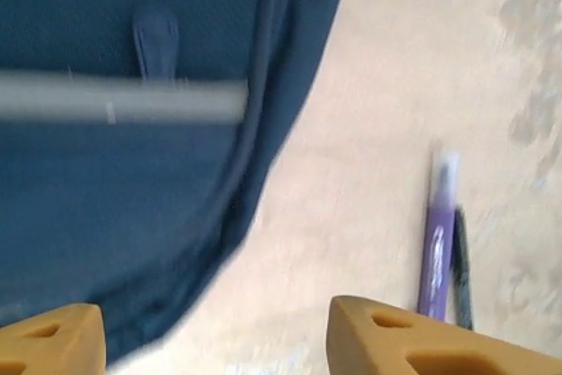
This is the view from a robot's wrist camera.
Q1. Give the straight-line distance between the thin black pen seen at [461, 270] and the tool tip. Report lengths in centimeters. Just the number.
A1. 31.2

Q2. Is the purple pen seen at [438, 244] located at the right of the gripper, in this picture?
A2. Yep.

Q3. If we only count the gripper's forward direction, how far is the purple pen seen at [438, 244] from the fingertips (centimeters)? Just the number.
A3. 19.6

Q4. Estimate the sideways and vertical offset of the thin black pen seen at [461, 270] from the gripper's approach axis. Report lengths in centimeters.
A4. right: 17.0, then down: 16.3

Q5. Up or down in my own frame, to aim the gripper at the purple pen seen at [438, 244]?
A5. down

